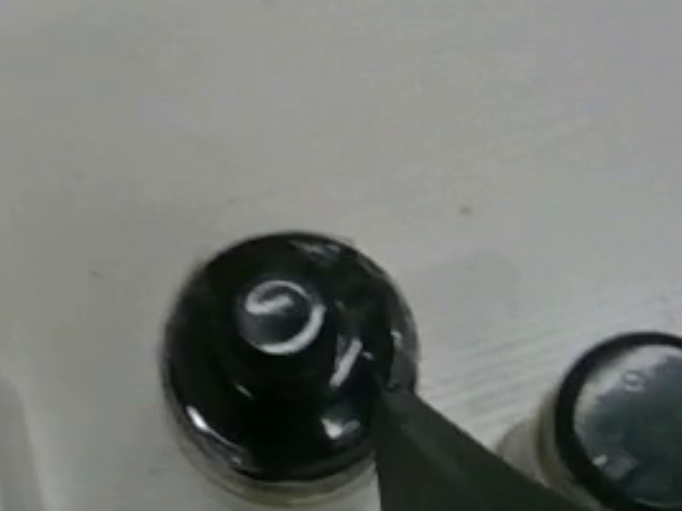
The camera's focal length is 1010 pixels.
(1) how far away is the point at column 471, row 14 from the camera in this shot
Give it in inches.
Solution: 14.8 in
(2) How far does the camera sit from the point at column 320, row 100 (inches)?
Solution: 14.3 in
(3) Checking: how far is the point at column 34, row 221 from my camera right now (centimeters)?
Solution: 34.6 cm
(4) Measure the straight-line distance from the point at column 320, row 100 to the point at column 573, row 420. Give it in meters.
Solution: 0.177 m
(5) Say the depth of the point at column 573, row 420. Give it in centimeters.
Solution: 22.3 cm
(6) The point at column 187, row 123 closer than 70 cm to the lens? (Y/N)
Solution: Y
